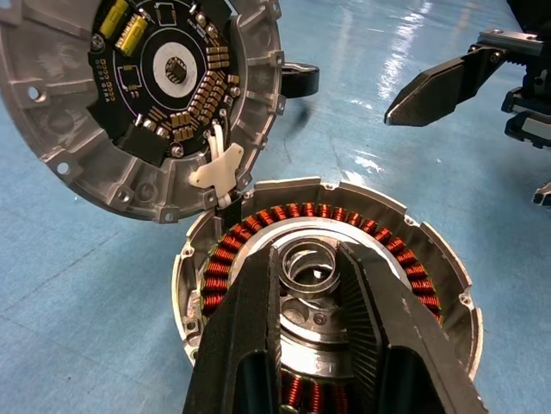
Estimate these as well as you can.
Q1. what depth is point <159, 245> at
Use cm.
A1. 14.6 cm

Q2. Estimate the camera's range to point <317, 364>. Use cm.
A2. 8.9 cm

Q3. Looking at this photo, would you say point <71, 30> is nearer to the camera than point <49, 291>?
A3. yes

Q4. Is point <383, 354> nearer to the camera than point <232, 112>, or the other way round?
A4. point <383, 354>

Q5. Between point <317, 364> and point <382, 296>, how far is it (cm)?
A5. 3.0 cm

Q6. How far from the camera would you say point <382, 296> is (cm)?
A6. 7.3 cm

Q7. Next, the distance between point <383, 354> and point <159, 245>. Use cm.
A7. 10.9 cm

